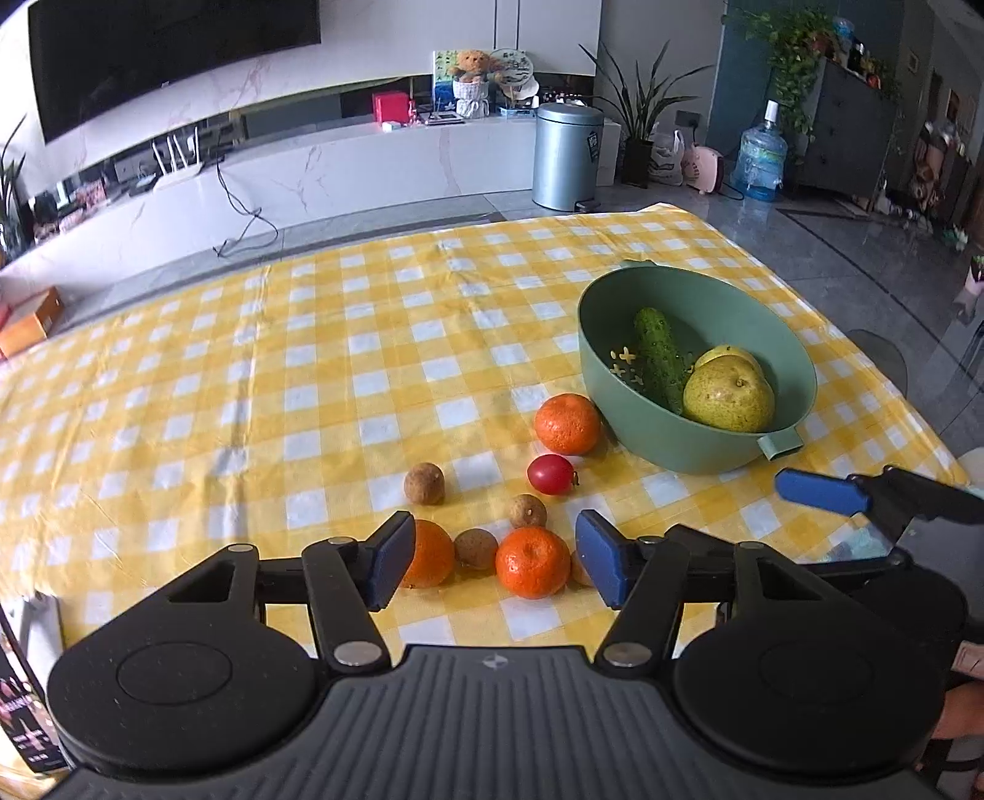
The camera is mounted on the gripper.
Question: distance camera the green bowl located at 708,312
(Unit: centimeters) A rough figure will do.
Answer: 38 centimeters or so.

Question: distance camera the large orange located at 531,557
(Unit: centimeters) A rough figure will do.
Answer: 24 centimeters or so.

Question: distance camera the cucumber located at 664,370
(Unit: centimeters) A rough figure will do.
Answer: 34 centimeters or so.

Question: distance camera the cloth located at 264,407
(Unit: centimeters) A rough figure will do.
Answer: 36 centimeters or so.

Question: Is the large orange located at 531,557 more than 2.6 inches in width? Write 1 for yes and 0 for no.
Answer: 0

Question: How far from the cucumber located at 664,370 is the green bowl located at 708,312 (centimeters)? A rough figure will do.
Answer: Roughly 10 centimeters.

